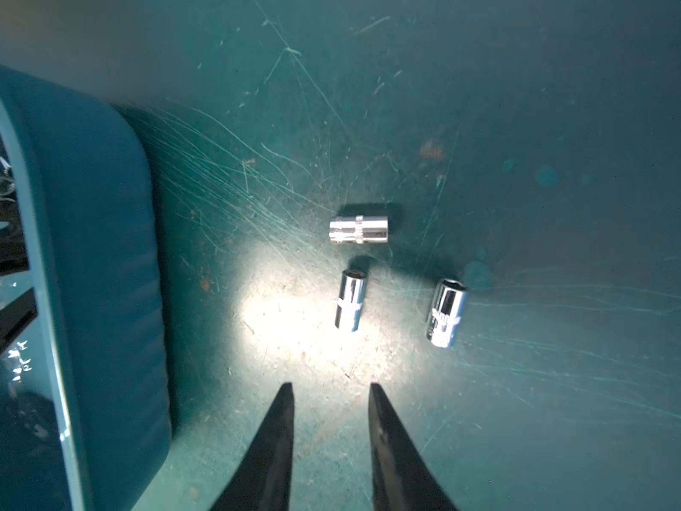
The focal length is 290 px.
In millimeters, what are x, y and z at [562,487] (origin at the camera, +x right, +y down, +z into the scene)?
(103, 102, 145)

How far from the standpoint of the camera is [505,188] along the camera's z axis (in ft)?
0.400

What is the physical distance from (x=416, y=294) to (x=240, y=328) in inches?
3.82

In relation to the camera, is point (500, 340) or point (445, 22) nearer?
point (445, 22)

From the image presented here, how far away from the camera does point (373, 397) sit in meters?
0.089

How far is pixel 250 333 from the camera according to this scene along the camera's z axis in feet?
0.523

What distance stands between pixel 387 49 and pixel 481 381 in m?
0.144

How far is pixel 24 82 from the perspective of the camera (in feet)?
0.297

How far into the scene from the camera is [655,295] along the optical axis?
0.121 metres

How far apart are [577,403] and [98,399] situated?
8.22 inches

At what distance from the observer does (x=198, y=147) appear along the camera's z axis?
0.466 feet

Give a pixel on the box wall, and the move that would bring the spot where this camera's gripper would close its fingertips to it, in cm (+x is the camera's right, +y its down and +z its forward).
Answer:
(92,264), offset (-9.6, -4.4, 1.5)

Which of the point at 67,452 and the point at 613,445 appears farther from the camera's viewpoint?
the point at 613,445

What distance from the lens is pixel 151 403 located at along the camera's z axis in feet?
0.509

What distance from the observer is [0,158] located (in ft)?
0.518

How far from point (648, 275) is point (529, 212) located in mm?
49

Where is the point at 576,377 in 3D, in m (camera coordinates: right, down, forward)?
(0.102, 0.049, 0.133)
